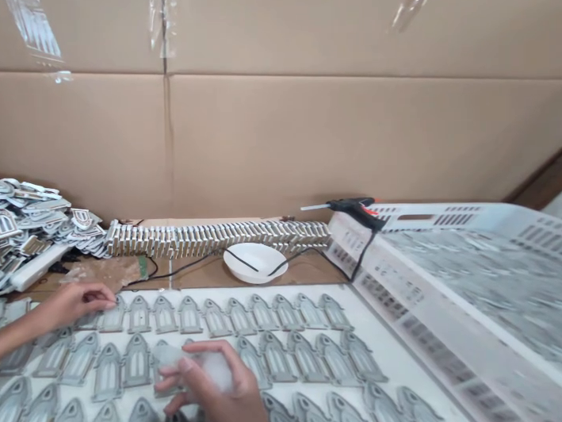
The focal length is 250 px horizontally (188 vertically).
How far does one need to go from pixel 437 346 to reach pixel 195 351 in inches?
13.21

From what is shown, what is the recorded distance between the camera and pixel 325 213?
662mm

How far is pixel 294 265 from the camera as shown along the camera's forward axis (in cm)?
57.7

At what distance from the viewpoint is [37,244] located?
1.071ft

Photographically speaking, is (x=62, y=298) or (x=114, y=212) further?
(x=114, y=212)

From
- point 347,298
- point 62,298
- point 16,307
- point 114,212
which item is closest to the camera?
point 62,298

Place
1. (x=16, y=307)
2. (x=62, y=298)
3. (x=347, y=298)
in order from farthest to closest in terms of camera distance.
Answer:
(x=347, y=298)
(x=16, y=307)
(x=62, y=298)

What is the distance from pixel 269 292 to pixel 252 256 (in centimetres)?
9.0

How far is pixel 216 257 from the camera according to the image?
536mm

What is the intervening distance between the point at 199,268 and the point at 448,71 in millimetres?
638

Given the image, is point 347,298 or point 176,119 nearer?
point 176,119

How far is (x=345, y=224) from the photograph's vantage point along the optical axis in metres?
0.576

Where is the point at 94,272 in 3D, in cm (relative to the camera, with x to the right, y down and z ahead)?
(-33.5, 15.8, 38.5)

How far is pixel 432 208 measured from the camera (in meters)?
0.717

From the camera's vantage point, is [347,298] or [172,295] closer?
[172,295]

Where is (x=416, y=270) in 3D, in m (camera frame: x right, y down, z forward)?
(0.173, 0.109, 0.449)

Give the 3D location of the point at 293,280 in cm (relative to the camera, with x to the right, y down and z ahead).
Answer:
(1.8, 17.9, 53.4)

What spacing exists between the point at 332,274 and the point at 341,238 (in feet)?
0.323

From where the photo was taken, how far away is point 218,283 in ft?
1.542

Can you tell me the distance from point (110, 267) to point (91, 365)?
0.649 feet

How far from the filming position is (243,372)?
10.24 inches

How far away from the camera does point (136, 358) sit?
11.98 inches

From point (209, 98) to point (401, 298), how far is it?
51.2 centimetres
